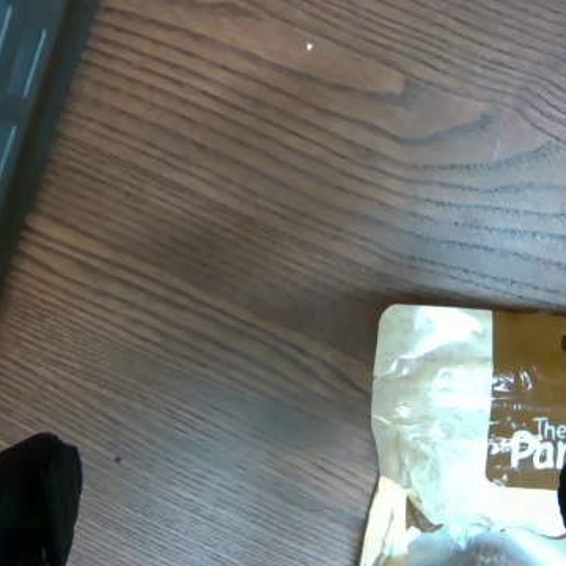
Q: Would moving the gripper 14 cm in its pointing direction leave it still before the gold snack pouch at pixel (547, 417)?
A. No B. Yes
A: A
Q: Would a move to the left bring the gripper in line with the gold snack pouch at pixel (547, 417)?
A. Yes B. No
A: B
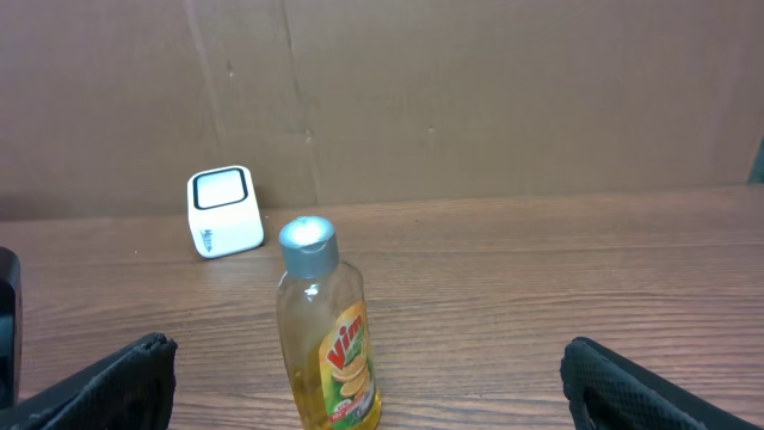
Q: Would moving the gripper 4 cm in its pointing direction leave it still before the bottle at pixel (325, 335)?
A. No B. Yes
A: B
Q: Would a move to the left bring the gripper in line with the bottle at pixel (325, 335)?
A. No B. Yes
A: B
